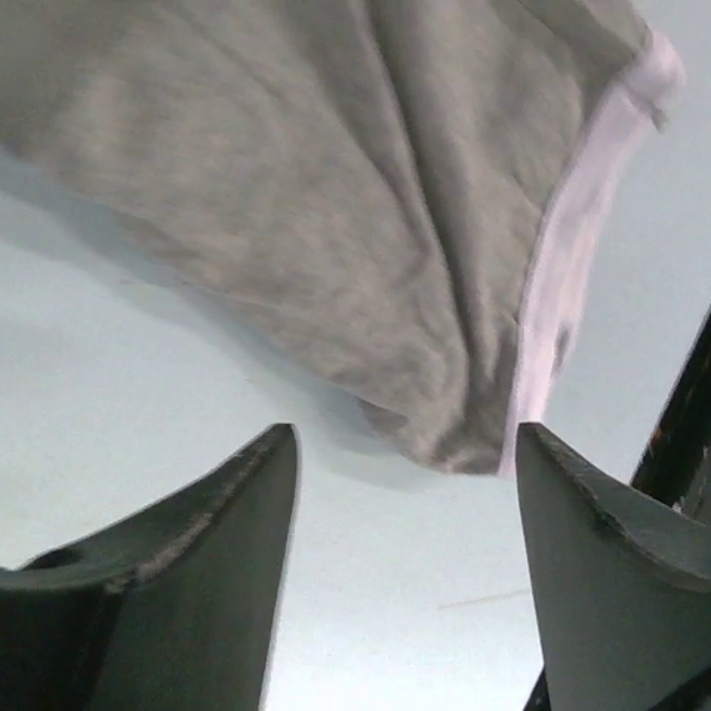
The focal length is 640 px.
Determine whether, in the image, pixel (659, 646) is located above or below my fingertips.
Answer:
Below.
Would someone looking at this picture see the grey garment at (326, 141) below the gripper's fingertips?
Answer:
No.
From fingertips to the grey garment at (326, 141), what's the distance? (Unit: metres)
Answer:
Approximately 0.108m.
